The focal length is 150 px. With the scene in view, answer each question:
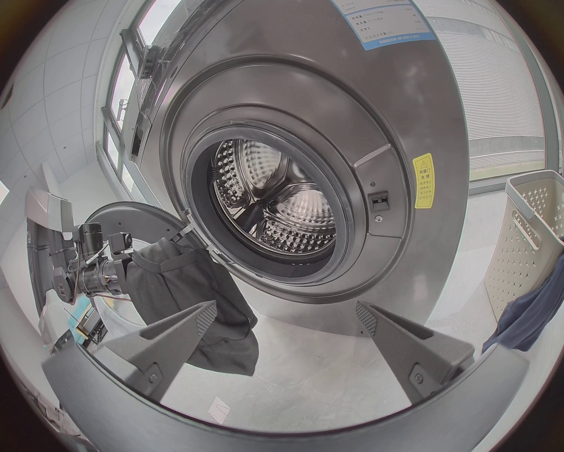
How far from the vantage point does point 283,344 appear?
16.70 inches

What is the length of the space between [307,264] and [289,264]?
4.9cm

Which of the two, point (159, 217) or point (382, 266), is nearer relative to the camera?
point (382, 266)

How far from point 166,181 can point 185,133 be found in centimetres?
14.9

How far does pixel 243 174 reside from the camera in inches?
21.51

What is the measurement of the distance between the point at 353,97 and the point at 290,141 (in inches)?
2.81

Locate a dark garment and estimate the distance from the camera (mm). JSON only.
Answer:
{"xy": [187, 300], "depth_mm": 174}

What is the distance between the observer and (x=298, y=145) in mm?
143

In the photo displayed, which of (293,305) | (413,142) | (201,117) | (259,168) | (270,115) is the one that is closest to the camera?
(413,142)

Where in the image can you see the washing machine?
(405,106)

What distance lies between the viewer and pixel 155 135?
7.95 inches

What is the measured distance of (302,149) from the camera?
0.144 m

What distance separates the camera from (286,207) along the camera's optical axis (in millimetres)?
580

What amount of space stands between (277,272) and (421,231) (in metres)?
0.288

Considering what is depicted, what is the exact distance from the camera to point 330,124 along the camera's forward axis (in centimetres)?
11.6

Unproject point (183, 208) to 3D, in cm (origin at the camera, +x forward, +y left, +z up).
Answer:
(33.3, 24.1, 4.3)

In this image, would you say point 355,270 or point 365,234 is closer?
point 365,234

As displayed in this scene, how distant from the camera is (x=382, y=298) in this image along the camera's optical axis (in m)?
0.216

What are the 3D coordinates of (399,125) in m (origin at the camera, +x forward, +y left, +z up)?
(0.089, -0.094, 0.080)
